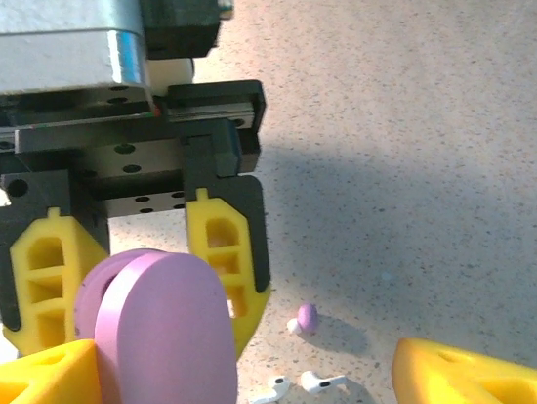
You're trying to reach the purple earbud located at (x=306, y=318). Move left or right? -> right
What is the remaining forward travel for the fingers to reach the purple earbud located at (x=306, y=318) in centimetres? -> ~16.1 centimetres
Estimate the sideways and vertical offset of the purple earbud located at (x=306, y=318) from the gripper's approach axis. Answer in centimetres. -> right 4.6 centimetres and down 12.8 centimetres
